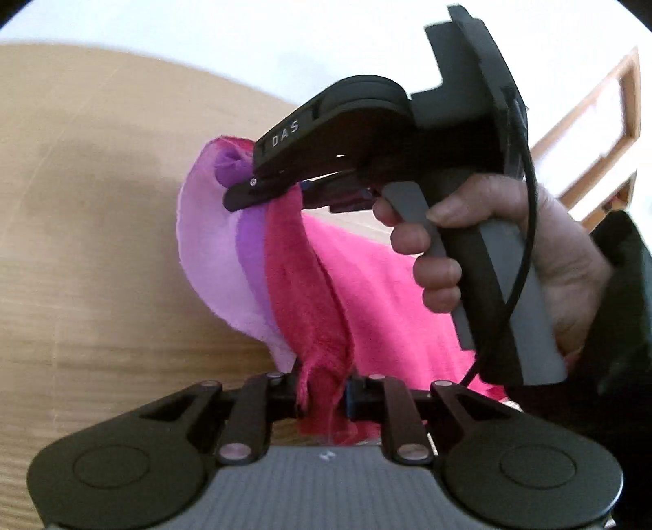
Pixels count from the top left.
For this image, determine the depth of the surface at <197, 417>. In centimeters, please. Roughly is fine. 7 centimetres.
the surface at <181, 135> further from lens than the surface at <343, 74> No.
Where along the depth axis is the surface at <75, 322>, counting from the camera? In centimeters, please. Roughly is fine. 13 centimetres.
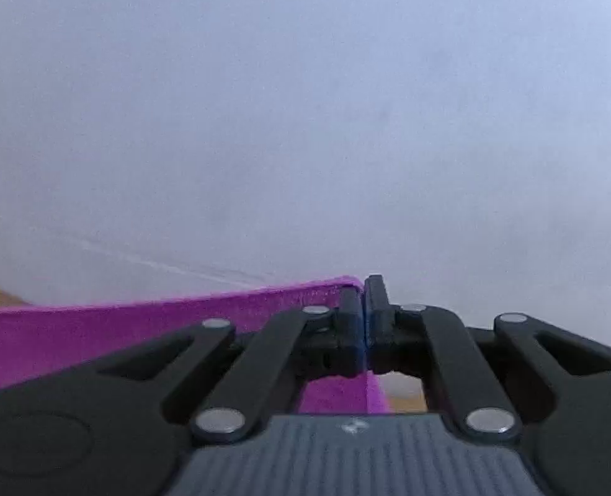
For this image, determine the depth of the surface at <146, 256>. In centimeters, please. Roughly is fine. 76 centimetres.
Where along the depth axis is the surface at <381, 235>, counting from the camera? In centimeters, please. Roughly is fine. 66 centimetres.
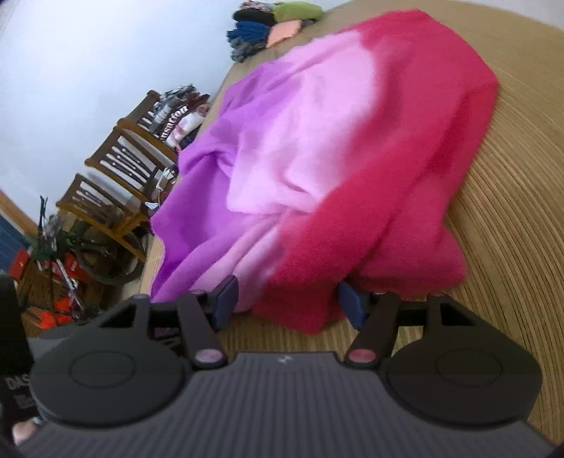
For this image, determine the depth of the surface at <430, 427>. In centimeters, please. Roughly is fine. 4 centimetres.
Where along the depth axis is the surface at <485, 199>, counting from the camera? In centimeters, please. Roughly is fine. 17 centimetres.
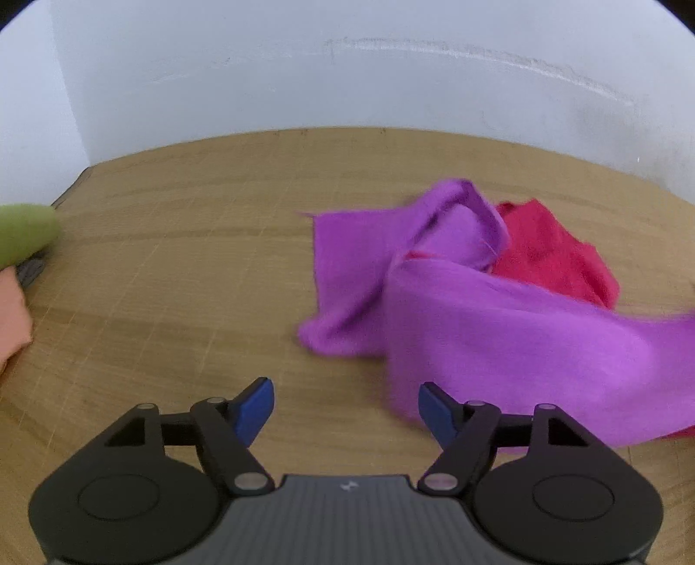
For this image, determine the depth of the surface at <263, 177>. In centimeters, please. Roughly is fine. 41 centimetres.
Where along the depth axis is the surface at <195, 64>, counting from the camera? In centimeters, please. Roughly is fine. 41 centimetres.
